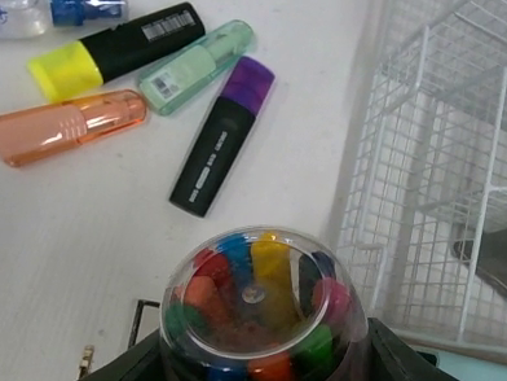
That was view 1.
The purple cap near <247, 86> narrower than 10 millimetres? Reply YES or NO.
NO

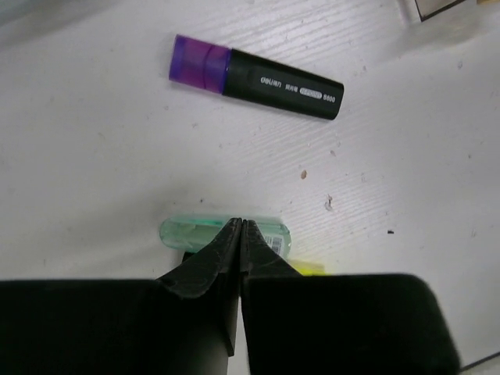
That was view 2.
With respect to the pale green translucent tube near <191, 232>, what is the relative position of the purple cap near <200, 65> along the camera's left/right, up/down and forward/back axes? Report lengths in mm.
10 millimetres to the right / 98 millimetres up / 26 millimetres back

